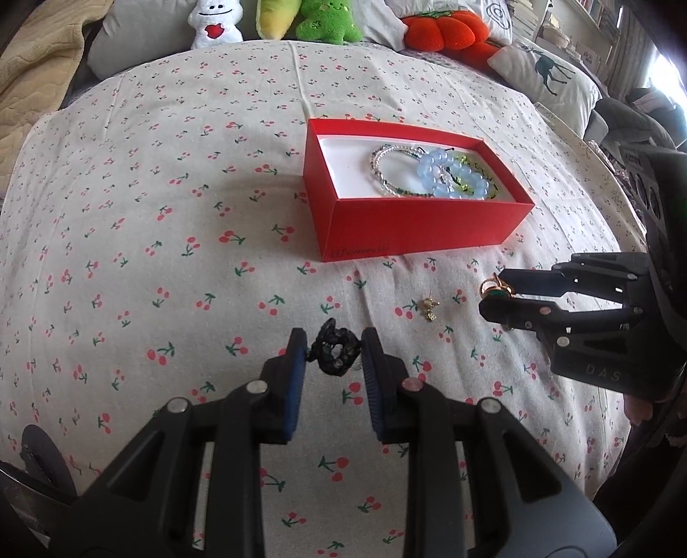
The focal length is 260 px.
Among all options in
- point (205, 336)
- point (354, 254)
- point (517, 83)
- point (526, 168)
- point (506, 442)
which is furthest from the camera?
point (517, 83)

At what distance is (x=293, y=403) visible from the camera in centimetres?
7.6

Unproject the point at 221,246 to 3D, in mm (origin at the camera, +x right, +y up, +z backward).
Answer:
(-73, 16, -164)

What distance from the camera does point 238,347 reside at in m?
0.136

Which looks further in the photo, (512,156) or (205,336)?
(512,156)

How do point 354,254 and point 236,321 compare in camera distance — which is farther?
point 354,254

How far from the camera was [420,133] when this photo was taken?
0.200 meters

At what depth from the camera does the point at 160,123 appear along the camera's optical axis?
0.757 feet

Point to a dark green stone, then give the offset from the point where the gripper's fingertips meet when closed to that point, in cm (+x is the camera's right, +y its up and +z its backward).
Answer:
(496,292), offset (10.6, 2.1, -1.6)

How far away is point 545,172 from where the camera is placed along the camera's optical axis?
322 millimetres

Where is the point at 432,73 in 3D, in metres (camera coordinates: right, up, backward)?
(0.195, 0.381, -0.379)

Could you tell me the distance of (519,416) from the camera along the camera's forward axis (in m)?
0.127

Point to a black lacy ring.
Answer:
(335,350)

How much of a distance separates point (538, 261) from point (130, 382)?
1.142 feet

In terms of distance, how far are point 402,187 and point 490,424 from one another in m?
0.160

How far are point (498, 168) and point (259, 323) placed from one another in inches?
9.59

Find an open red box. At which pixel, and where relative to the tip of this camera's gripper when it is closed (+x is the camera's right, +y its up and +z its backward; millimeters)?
(412,234), offset (54, 59, -39)

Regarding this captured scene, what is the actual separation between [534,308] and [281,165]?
0.713ft

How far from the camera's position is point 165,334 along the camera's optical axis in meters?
0.131

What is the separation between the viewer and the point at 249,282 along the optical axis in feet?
0.509
